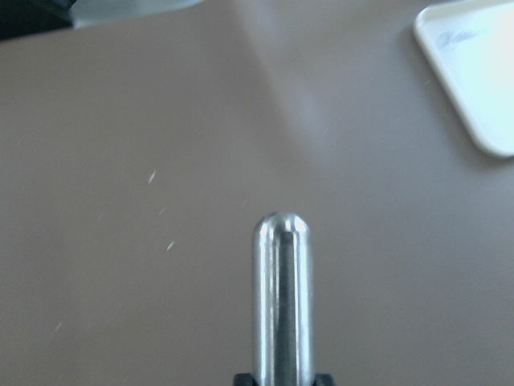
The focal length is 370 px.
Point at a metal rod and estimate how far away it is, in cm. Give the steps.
Position in the image: (283, 263)
Edge pixels: (253, 299), (311, 299)
Size in the image = 311 − 253 = 58 px
True size ≈ 2.0 cm
Depth = focal length × true size / size in the image = 370 × 2.0 / 58 = 12.8 cm
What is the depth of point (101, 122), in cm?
35.6
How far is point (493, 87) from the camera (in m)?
0.42
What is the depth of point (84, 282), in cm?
30.9
